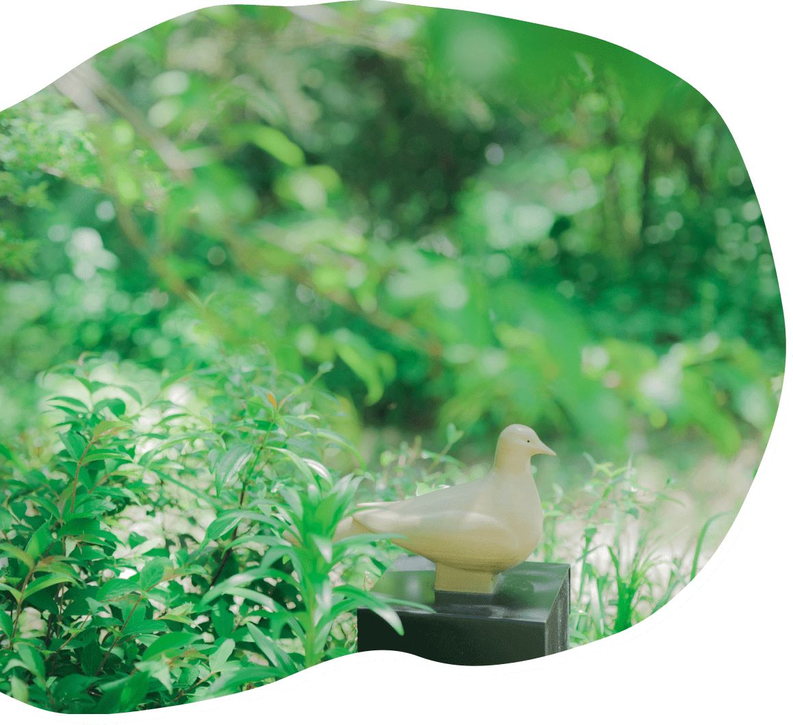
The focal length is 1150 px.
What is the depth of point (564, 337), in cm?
171.7
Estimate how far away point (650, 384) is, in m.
1.71
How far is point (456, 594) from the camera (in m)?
1.48
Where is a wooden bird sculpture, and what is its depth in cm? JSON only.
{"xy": [468, 519], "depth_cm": 145.2}
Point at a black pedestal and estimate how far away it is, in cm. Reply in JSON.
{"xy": [472, 615], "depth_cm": 144.1}
